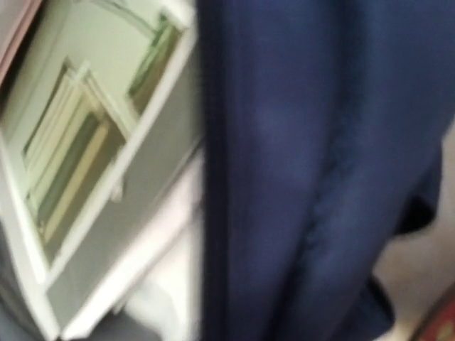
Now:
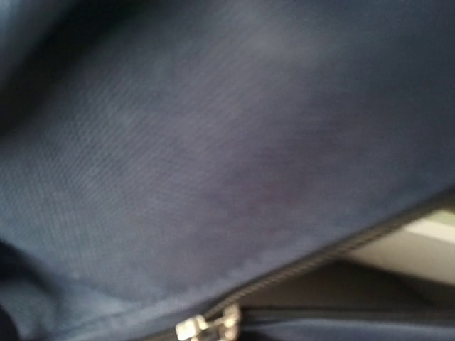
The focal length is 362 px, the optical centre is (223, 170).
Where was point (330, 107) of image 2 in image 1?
out of view
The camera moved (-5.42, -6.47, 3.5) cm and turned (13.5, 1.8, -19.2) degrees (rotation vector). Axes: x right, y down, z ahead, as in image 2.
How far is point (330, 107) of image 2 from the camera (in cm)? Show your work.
Same point in image 1: out of view, so can't triangulate
Depth ≈ 9.3 cm
